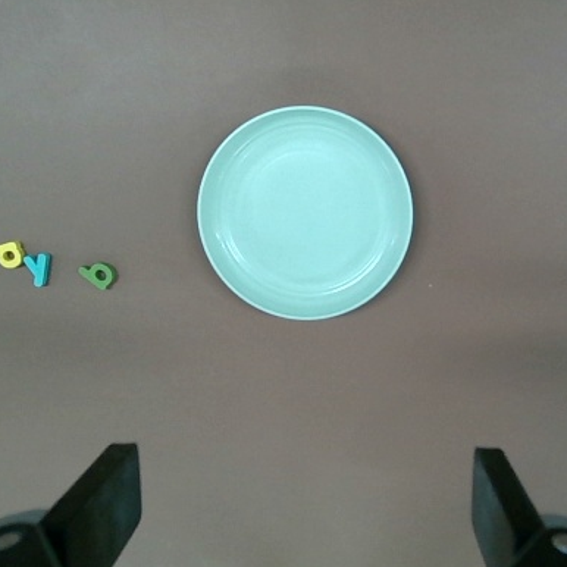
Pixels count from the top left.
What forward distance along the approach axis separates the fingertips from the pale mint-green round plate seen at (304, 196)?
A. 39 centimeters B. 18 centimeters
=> A.
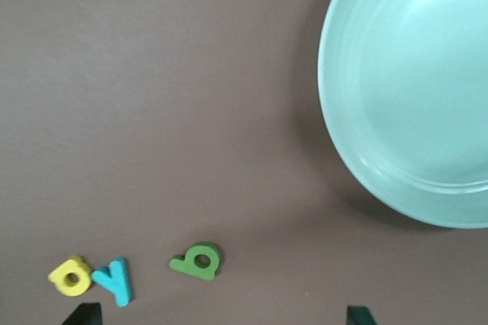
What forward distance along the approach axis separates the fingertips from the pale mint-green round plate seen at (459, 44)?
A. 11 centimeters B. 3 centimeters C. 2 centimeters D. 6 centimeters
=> A.
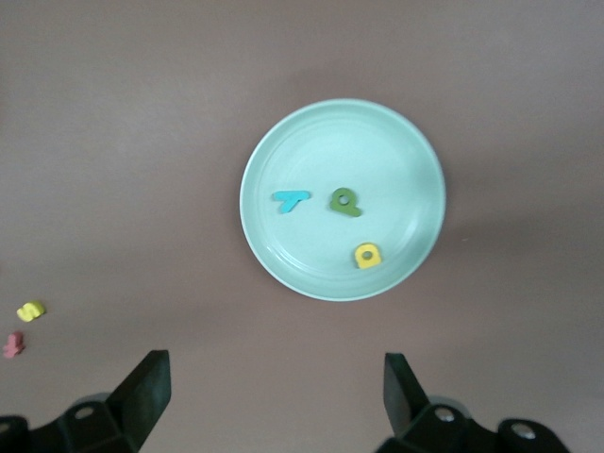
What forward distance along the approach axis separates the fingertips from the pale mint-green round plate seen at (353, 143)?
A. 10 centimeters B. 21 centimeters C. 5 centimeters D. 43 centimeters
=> B.
